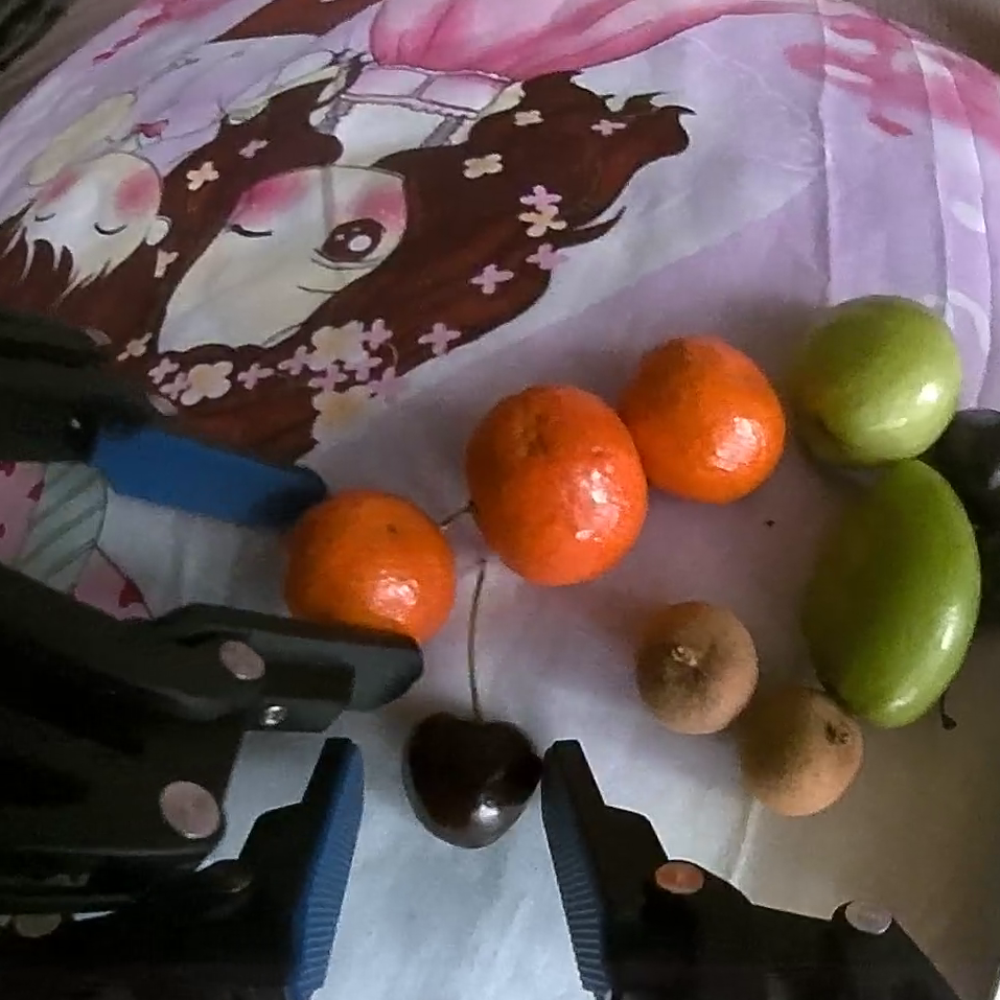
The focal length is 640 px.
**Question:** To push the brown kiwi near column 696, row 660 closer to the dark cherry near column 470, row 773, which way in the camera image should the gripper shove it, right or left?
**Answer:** left

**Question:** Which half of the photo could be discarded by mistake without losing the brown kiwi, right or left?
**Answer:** left

